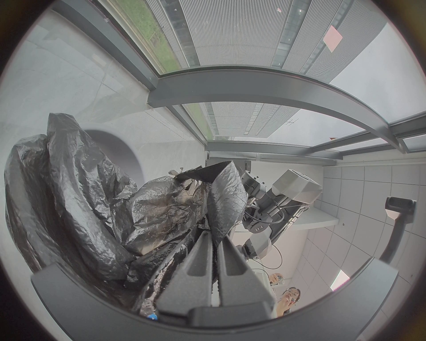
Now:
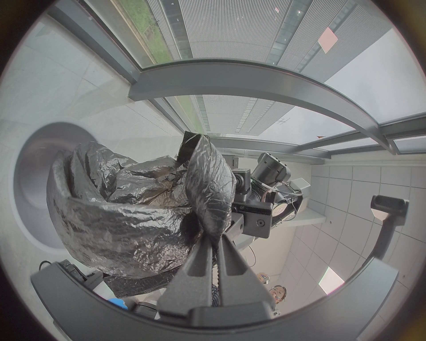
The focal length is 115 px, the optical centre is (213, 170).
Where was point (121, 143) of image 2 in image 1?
[142, 150]
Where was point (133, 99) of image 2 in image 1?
[152, 105]
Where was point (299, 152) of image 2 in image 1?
[311, 154]
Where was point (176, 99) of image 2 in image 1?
[188, 104]
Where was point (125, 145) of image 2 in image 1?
[145, 152]
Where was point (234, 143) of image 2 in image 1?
[246, 147]
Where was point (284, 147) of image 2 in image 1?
[295, 150]
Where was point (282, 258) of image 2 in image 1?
[294, 262]
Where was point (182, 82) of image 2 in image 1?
[203, 89]
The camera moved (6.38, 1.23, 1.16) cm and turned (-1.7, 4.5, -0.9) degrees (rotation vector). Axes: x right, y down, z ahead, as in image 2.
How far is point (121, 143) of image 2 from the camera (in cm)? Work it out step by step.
Match in image 1: (142, 150)
Lens distortion: too large to triangulate
Estimated depth ≈ 46.5 cm
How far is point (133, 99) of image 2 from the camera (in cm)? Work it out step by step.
Match in image 1: (152, 105)
Lens distortion: too large to triangulate
Estimated depth ≈ 46.0 cm
